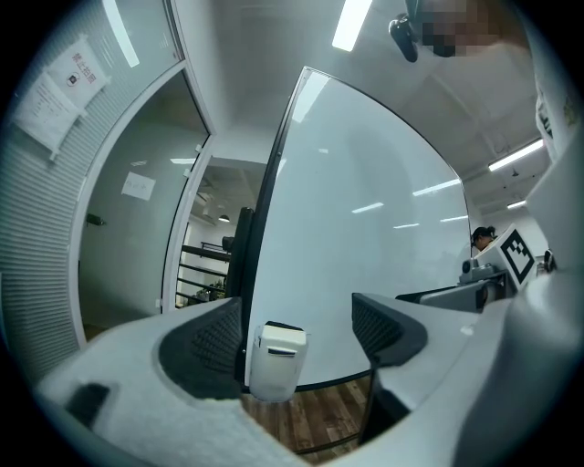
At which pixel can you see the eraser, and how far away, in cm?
x=282, y=337, 13cm
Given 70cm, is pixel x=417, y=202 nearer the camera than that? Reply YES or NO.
YES
